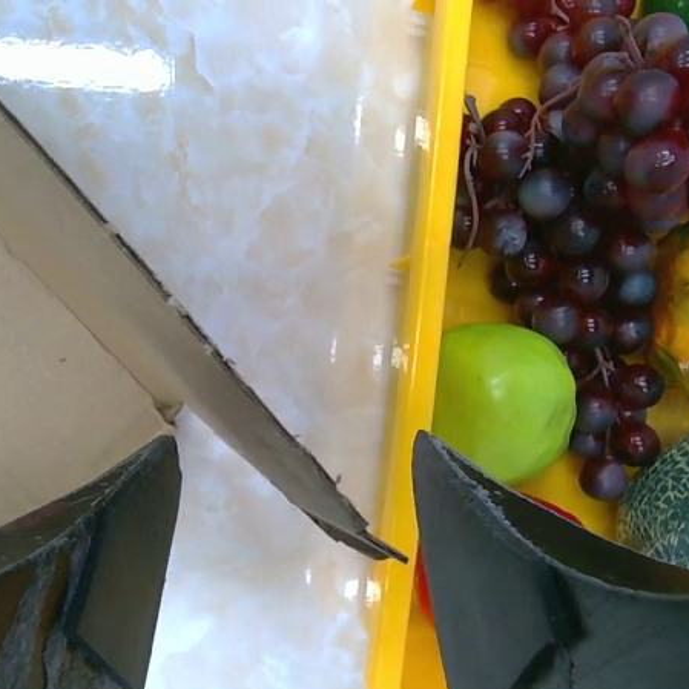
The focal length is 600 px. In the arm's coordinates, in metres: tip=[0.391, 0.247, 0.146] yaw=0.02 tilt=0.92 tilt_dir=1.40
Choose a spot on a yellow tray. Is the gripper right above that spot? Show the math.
Yellow tray: at (398, 628)
Going straight down, the gripper lands at: (232, 424)
Gap right in the picture ≈ 0.055 m
Gap up in the picture ≈ -0.073 m
Picture right, in the arm's axes = (cos(yaw), sin(yaw)) = (cos(0.02), sin(0.02)) = (1.000, 0.020)
Picture up, in the arm's axes = (-sin(yaw), cos(yaw)) = (-0.020, 1.000)
Move = gap right × picture right + gap up × picture up = 0.055 × (1.000, 0.020) + (-0.073) × (-0.020, 1.000) = (0.056, -0.072) m
Target = tip + move = (0.391, 0.247) + (0.056, -0.072) = (0.447, 0.175) m
Length of the move = √(0.056² + (-0.072)²) = 0.091 m
Lined up (within 0.02 m)? 0.091 ≥ 0.02, so no
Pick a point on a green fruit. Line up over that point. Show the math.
Green fruit: at (504, 398)
Going straight down, the gripper lands at: (232, 424)
Gap right in the picture ≈ 0.094 m
Gap up in the picture ≈ 0.013 m
Picture right, in the arm's axes = (cos(yaw), sin(yaw)) = (cos(0.02), sin(0.02)) = (1.000, 0.020)
Picture up, in the arm's axes = (-sin(yaw), cos(yaw)) = (-0.020, 1.000)
Move = gap right × picture right + gap up × picture up = 0.094 × (1.000, 0.020) + 0.013 × (-0.020, 1.000) = (0.094, 0.015) m
Target = tip + move = (0.391, 0.247) + (0.094, 0.015) = (0.485, 0.262) m
Length of the move = √(0.094² + 0.015²) = 0.095 m
Already lined up (within 0.02 m)? 0.095 ≥ 0.02, so no
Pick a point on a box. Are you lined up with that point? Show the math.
Box: at (13, 361)
Going straight down, the gripper lands at: (232, 424)
Gap right in the picture ≈ -0.093 m
Gap up in the picture ≈ 0.028 m
Picture right, in the arm's axes = (cos(yaw), sin(yaw)) = (cos(0.02), sin(0.02)) = (1.000, 0.020)
Picture up, in the arm's axes = (-sin(yaw), cos(yaw)) = (-0.020, 1.000)
Move = gap right × picture right + gap up × picture up = -0.093 × (1.000, 0.020) + 0.028 × (-0.020, 1.000) = (-0.094, 0.026) m
Target = tip + move = (0.391, 0.247) + (-0.094, 0.026) = (0.297, 0.273) m
Length of the move = √((-0.094)² + 0.026²) = 0.098 m
Lined up (within 0.02 m)? 0.098 ≥ 0.02, so no
